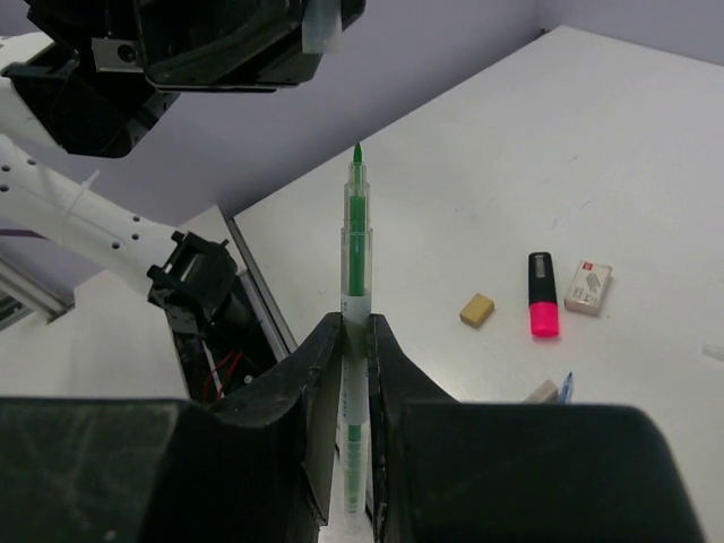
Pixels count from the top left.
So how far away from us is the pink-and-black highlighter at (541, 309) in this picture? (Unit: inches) It's 17.3 in away.
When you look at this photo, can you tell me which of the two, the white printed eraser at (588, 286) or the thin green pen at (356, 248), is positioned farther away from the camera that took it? My answer is the white printed eraser.
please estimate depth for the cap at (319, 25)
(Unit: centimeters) Roughly 10.8 cm.
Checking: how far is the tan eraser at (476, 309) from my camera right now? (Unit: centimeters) It's about 46.8 cm away.
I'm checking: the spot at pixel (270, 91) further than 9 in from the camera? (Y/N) N
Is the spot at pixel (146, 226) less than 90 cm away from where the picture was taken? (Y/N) Y
